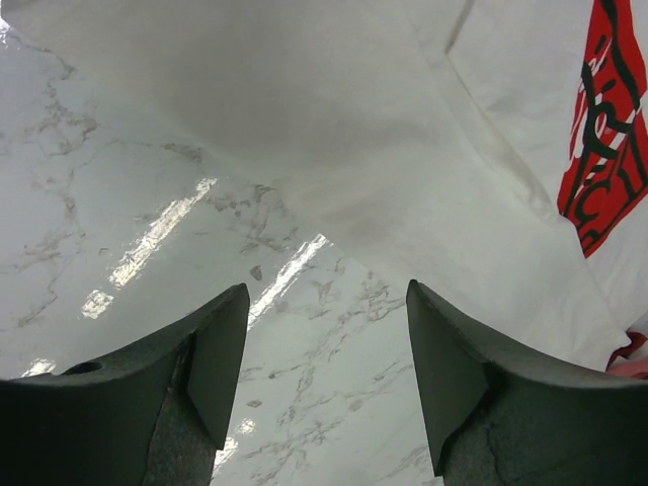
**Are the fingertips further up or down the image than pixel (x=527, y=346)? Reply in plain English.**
The fingertips are further up in the image.

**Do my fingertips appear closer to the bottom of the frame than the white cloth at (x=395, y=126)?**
Yep.

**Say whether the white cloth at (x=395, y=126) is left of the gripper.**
Nope

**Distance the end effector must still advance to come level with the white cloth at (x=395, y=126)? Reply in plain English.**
The forward offset of the white cloth at (x=395, y=126) from the gripper's fingertips along the tool axis is 10.5 cm.

